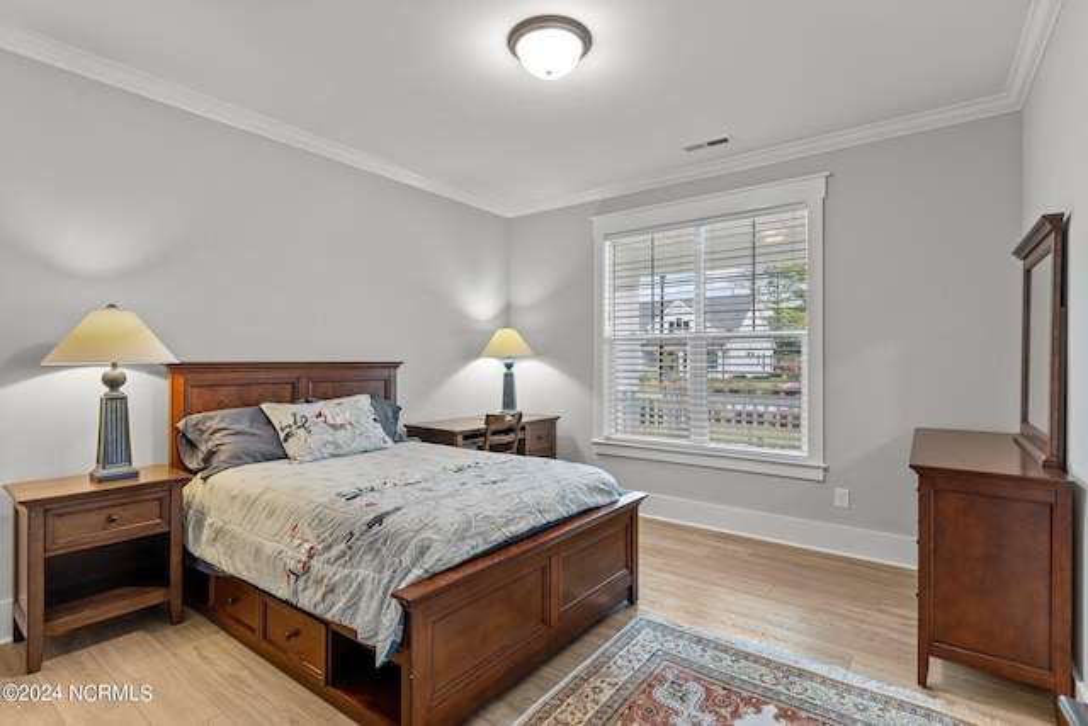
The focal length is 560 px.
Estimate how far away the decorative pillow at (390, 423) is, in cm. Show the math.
Edge pixels: (380, 398), (400, 442)
Physical size ≈ 31.5 cm
Size in pixels = √((400 − 380)² + (442 − 398)²) = 48 px
Depth = focal length × physical size ÷ size in pixels = 560 × 31.5 ÷ 48 = 367.5 cm
